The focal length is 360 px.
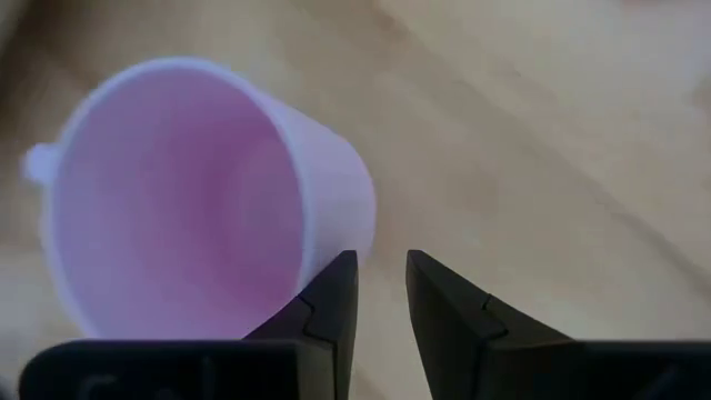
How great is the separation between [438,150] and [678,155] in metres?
0.093

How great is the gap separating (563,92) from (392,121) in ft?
0.239

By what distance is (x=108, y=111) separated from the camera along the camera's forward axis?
9.8cm

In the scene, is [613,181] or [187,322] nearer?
[187,322]

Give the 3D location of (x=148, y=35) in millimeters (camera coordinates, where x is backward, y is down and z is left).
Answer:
(-203, -96, 116)

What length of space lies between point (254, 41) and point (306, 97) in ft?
0.138

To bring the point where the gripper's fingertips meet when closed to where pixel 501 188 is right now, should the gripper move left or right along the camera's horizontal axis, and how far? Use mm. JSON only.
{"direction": "right", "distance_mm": 55}

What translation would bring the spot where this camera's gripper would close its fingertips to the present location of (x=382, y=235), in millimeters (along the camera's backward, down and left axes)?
(-60, -4, -4)

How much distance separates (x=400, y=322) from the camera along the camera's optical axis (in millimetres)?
168

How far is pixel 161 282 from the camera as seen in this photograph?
124 mm

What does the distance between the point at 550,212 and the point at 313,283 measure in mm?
118

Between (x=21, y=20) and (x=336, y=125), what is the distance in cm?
22.1

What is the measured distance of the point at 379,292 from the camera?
171 millimetres

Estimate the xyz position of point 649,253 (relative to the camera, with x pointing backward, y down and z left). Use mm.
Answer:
(-143, 20, -120)

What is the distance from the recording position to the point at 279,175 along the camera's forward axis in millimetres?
165

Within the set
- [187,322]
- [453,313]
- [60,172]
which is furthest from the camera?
[187,322]

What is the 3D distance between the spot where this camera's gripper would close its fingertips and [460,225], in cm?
6.5

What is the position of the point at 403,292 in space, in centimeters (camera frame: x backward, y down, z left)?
(-16.8, 4.2, -2.4)

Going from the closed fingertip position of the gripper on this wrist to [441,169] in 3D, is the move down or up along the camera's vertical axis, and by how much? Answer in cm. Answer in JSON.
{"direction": "up", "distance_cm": 3.4}

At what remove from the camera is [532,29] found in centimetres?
15.2

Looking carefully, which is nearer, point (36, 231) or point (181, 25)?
point (181, 25)

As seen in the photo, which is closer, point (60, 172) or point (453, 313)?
point (453, 313)

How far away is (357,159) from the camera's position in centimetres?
16.3

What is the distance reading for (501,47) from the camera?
0.510 feet

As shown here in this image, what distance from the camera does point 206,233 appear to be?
151mm

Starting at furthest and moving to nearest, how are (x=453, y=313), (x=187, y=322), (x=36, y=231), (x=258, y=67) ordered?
(x=36, y=231) → (x=258, y=67) → (x=187, y=322) → (x=453, y=313)

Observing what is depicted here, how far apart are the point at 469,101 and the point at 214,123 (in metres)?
0.107
